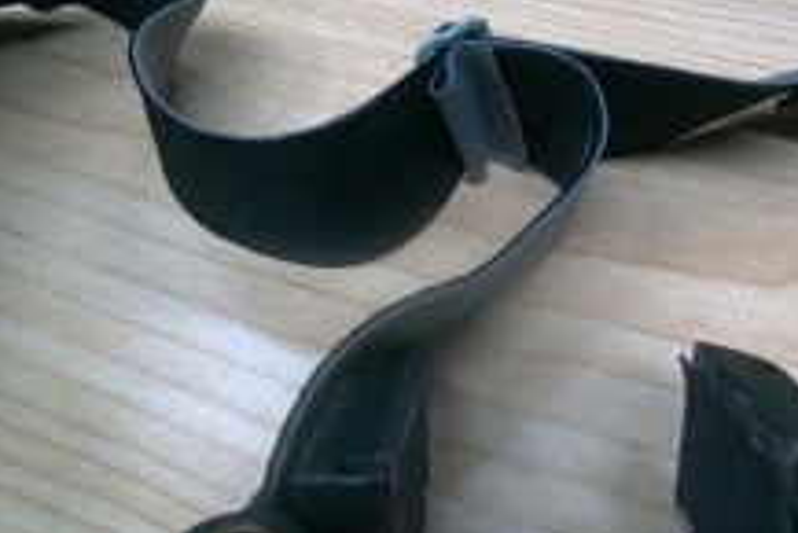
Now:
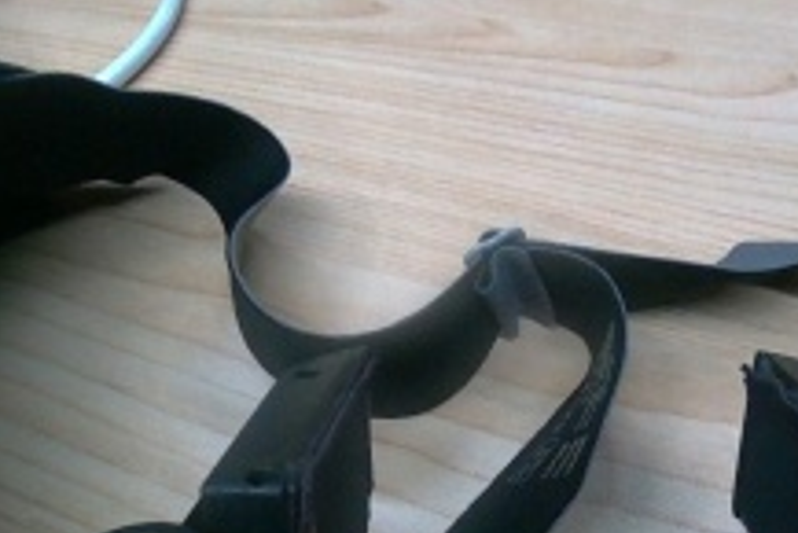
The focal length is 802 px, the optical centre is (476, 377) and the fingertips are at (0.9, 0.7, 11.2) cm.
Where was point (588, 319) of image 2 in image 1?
[564, 145]
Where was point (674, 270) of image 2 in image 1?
[676, 87]
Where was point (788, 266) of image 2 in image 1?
out of view
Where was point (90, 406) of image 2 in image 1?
out of view
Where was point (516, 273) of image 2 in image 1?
[479, 80]
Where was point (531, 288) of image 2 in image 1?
[497, 104]
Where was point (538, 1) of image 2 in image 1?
out of view
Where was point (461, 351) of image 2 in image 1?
[411, 181]
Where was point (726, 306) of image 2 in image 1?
[729, 156]
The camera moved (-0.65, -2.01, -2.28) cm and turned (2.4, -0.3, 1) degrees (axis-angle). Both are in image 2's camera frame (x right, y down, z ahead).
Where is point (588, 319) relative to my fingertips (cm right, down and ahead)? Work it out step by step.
Same point in image 1: (564, 145)
Lens distortion: small
Corrected for the turn = (564, 145) rotated by (-2.4, 0.3, -1) degrees = (564, 179)
Parallax in y = 179 − 319 = -140 px
Pixels from centre = 179 − 377 = -198 px
Depth = (focal length × move down − pixels from centre × move ahead) / parallax = (802 × (-2.01) − (-198) × (-2.28)) / (-140) = (-1612.02 − 451.44) / (-140) = -2063.46 / (-140) = 14.7 cm
Right of the camera = (x − centre x) × depth / focal length = (588 − 476) × 14.7 / 802 = 2.1 cm
Down from the camera = (y − centre y) × depth / focal length = (319 − 377) × 14.7 / 802 = -1.1 cm
Offset = (right, down, depth) − fingertips = (2.1, -1.1, 14.7) − (0.9, 0.7, 11.2) = (1.2, -1.8, 3.5) cm
Is that point where the fingertips would close? no
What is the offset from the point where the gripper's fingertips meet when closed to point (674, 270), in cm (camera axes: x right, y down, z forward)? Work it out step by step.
Same point in image 1: (676, 87)
Lens distortion: small
Corrected for the turn = (676, 87) rotated by (-2.4, 0.3, -1) degrees = (673, 121)
Parallax in y = 121 − 270 = -149 px
Pixels from centre = 121 − 377 = -256 px
Depth = (focal length × move down − pixels from centre × move ahead) / parallax = (802 × (-2.01) − (-256) × (-2.28)) / (-149) = (-1612.02 − 583.68) / (-149) = -2195.7 / (-149) = 14.7 cm
Right of the camera = (x − centre x) × depth / focal length = (674 − 476) × 14.7 / 802 = 3.6 cm
Down from the camera = (y − centre y) × depth / focal length = (270 − 377) × 14.7 / 802 = -2.0 cm
Offset = (right, down, depth) − fingertips = (3.6, -2.0, 14.7) − (0.9, 0.7, 11.2) = (2.7, -2.7, 3.5) cm
Is that point where the fingertips would close? no
